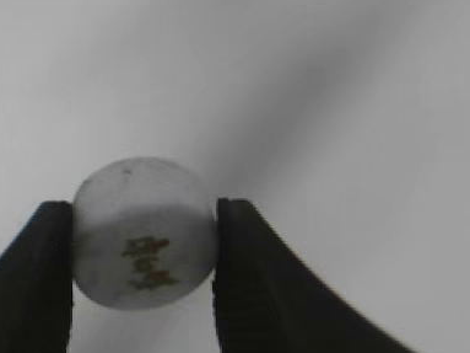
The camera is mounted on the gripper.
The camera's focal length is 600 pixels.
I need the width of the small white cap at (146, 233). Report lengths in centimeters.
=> 2.5 cm
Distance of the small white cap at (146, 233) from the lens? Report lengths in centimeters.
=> 10.3 cm
